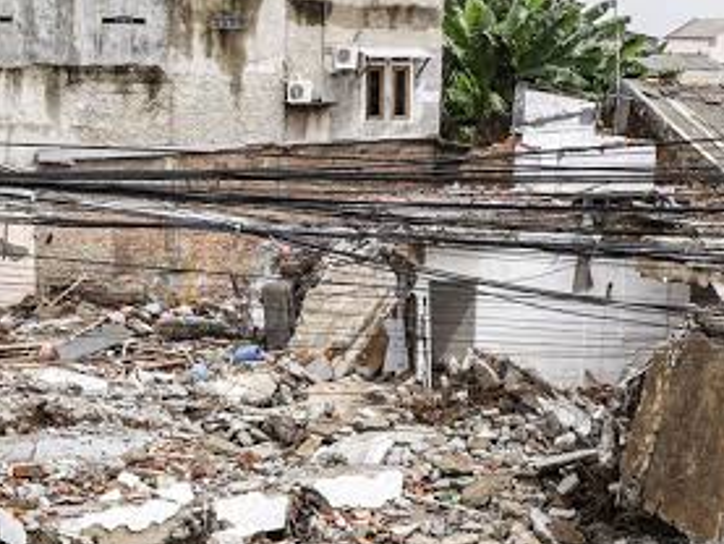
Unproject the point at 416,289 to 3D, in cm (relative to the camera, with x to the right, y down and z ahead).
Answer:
(71, 23, 2029)

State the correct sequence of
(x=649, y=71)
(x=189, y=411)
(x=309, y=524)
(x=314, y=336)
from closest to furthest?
(x=309, y=524) < (x=189, y=411) < (x=314, y=336) < (x=649, y=71)

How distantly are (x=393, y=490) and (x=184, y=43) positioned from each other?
16612mm

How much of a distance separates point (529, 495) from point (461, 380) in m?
4.01

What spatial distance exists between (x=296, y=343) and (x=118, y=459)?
6.41 m

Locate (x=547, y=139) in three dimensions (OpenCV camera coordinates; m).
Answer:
(2.67, -1.89, 22.66)

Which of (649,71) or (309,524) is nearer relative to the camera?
(309,524)

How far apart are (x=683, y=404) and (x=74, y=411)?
7212mm

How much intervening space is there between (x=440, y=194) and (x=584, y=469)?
343 inches

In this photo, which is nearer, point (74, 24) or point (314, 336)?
point (314, 336)

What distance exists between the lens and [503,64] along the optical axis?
31818 mm

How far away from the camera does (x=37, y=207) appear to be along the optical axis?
1021 inches

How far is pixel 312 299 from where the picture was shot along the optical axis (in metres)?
21.9

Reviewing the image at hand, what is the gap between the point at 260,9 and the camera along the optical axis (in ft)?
97.0

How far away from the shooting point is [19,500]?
45.6ft

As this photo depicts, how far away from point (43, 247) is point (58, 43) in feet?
13.8

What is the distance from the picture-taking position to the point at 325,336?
21532 millimetres

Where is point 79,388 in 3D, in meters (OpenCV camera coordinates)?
(-3.53, 1.45, 19.21)

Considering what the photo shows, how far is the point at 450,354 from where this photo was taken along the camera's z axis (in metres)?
20.0

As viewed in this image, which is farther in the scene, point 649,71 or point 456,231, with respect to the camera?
point 649,71

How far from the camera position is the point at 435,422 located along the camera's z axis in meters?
17.5

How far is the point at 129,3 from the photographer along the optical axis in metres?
29.1

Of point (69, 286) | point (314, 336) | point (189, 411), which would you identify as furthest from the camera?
point (69, 286)
